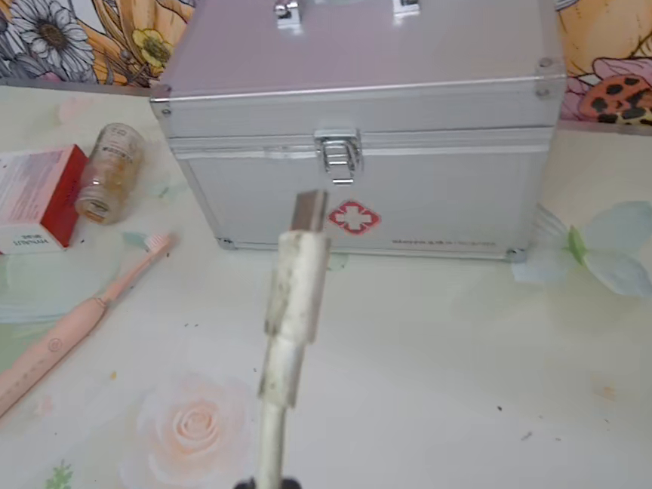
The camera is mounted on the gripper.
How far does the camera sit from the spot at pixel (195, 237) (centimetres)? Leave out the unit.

47.0

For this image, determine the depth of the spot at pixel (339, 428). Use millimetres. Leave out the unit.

360

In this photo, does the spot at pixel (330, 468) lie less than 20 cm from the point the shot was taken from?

No.

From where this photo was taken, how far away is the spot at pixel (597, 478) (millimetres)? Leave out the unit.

326

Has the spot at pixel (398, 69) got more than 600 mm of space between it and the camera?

No.

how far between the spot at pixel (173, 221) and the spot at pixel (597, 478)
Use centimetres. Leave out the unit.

37.8

